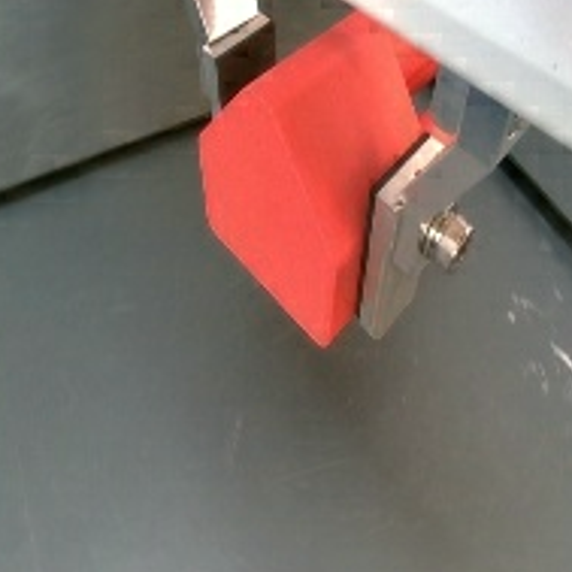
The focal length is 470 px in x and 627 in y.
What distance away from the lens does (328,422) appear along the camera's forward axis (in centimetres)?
18.0

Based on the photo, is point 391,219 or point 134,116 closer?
point 391,219

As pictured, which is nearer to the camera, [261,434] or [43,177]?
[261,434]

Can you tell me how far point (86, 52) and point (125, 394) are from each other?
13.2cm

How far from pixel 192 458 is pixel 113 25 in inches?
6.53

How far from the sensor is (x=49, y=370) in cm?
18.7

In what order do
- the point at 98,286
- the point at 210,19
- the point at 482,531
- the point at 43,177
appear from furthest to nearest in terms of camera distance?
the point at 43,177 → the point at 98,286 → the point at 482,531 → the point at 210,19

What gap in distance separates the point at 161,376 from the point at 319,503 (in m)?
0.07

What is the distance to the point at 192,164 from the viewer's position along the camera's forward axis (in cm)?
25.0

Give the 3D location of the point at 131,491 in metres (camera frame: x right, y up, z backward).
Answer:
(-0.055, -0.055, -0.164)

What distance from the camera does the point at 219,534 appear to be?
15.8 centimetres

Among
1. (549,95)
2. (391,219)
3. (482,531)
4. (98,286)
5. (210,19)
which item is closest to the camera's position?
(549,95)

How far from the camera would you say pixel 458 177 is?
9.9 cm

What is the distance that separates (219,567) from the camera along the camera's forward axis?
15.3 centimetres

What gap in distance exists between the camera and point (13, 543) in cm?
15.4

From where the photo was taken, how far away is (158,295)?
0.681ft

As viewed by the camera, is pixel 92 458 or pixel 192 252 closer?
pixel 92 458

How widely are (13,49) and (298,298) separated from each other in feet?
0.59

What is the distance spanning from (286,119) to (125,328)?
0.12m

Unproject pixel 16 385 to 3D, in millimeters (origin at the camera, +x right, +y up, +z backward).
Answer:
(-106, -29, -183)

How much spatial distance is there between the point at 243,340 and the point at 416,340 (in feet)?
0.24

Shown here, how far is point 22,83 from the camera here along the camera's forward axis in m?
0.23

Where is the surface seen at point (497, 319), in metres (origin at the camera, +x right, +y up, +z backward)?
(0.094, -0.011, -0.207)
